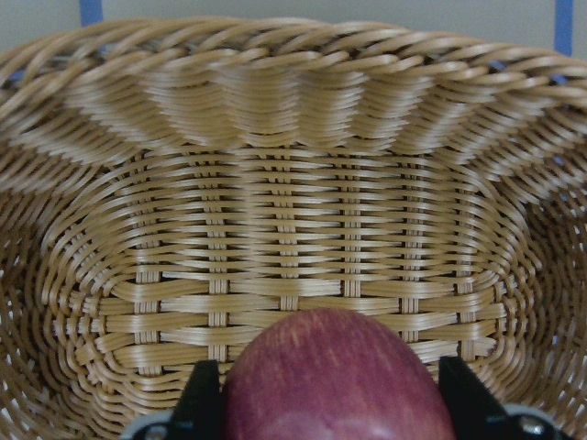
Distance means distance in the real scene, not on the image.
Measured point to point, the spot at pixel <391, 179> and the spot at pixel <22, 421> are 0.202 m apart.
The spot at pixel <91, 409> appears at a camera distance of 0.200 m.
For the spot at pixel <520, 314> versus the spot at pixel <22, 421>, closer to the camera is the spot at pixel <22, 421>.
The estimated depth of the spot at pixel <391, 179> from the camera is 0.207 m.
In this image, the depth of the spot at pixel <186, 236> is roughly 0.197 m.
